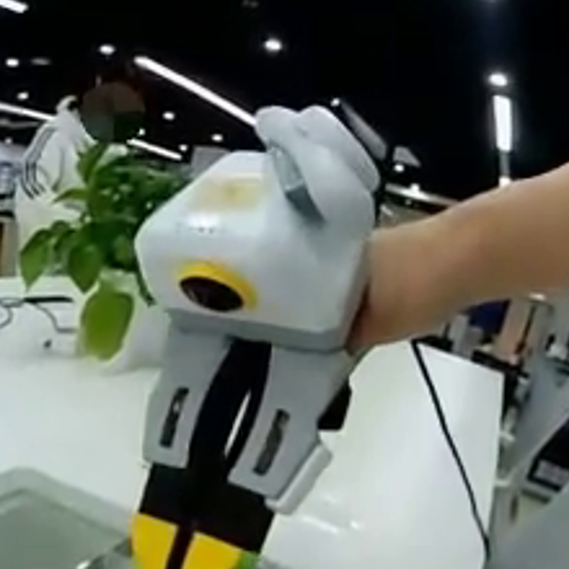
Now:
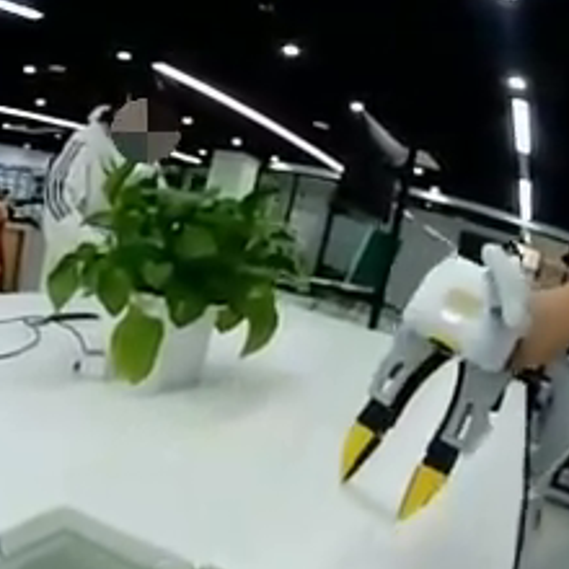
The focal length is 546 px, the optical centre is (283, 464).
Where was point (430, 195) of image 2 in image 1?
[410, 192]
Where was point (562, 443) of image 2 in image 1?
[537, 433]
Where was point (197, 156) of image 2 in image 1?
[177, 152]
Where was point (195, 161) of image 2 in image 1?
[175, 157]
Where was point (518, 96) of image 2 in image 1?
[500, 93]
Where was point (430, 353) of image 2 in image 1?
moved
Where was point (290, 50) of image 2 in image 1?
[273, 45]
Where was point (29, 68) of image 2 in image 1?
[13, 61]
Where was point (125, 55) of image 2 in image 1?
[108, 49]
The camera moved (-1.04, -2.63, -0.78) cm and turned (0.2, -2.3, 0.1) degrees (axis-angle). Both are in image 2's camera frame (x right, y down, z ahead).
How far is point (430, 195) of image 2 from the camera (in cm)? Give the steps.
In image 1: (410, 192)
Lens distortion: too large to triangulate
Depth ≈ 518.7 cm
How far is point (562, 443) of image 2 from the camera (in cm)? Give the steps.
In image 1: (537, 433)
Lens distortion: too large to triangulate
Depth ≈ 133.2 cm
